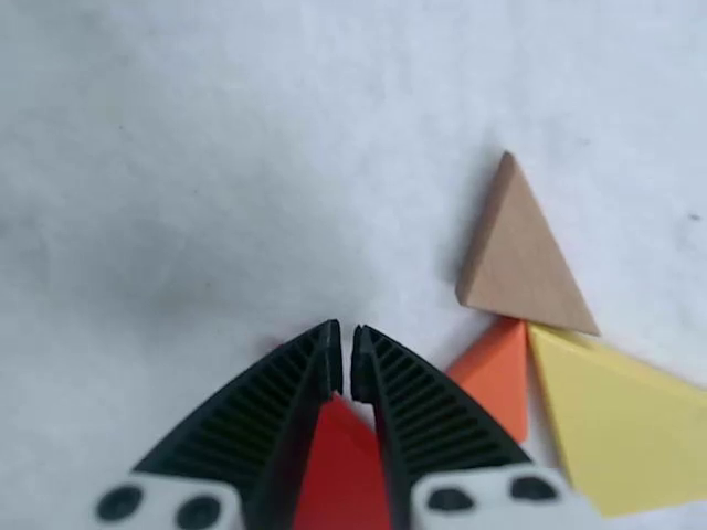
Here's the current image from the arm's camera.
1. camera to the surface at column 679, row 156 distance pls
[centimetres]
approx. 10.4 cm
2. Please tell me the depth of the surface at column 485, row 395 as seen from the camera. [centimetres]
approx. 12.3 cm
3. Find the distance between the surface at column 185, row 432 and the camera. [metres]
approx. 0.089 m
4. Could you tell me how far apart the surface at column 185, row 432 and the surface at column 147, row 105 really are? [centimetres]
approx. 6.7 cm
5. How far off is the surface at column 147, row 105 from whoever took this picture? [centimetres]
approx. 10.5 cm
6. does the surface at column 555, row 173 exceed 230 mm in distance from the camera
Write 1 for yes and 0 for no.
0
